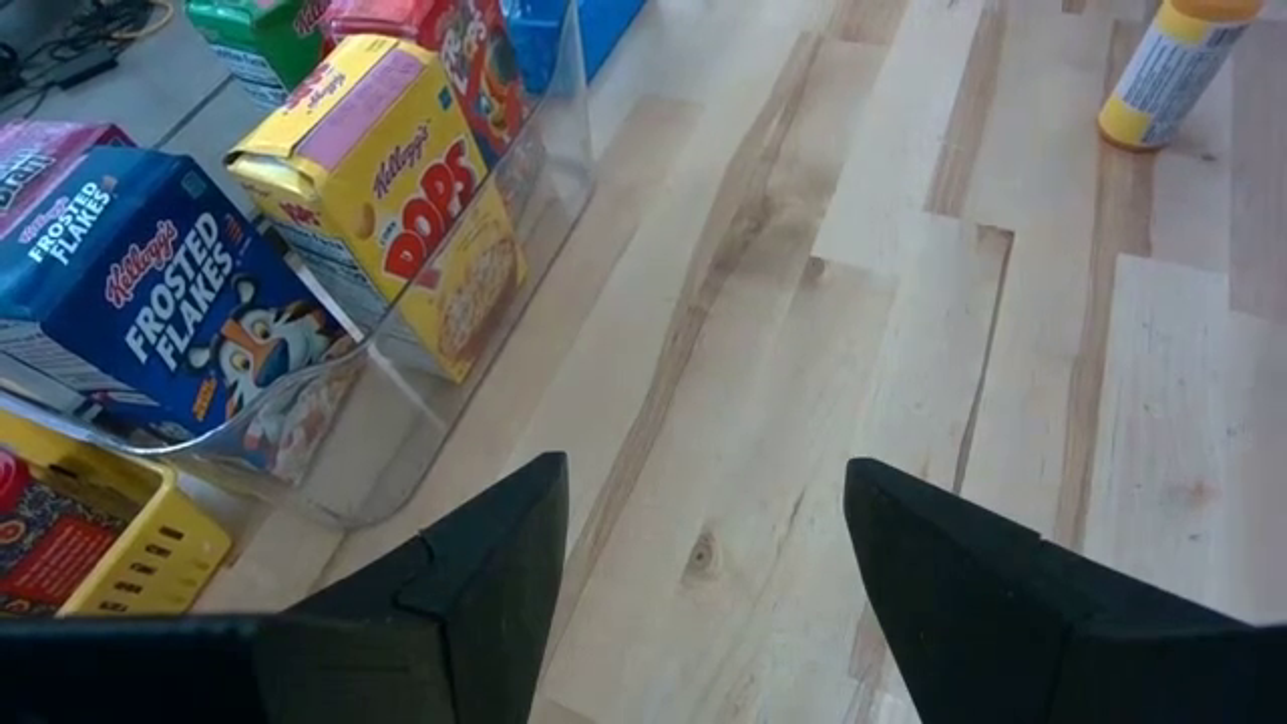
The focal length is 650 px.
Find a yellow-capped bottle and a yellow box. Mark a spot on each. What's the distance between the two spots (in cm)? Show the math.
Yellow-capped bottle: pixel (1195, 31), depth ≈ 28.0 cm
Yellow box: pixel (358, 169), depth ≈ 21.0 cm
Gap in the image plane ≈ 34.1 cm
Depth gap = 28.0 - 21.0 = 7.0 cm
Distance = sqrt(gap in the image plane^2 + depth gap^2) = sqrt(34.1^2 + 7.0^2) = 34.8 cm
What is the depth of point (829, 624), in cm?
23.2
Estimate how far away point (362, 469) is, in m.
0.283
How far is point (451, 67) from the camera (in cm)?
26.6
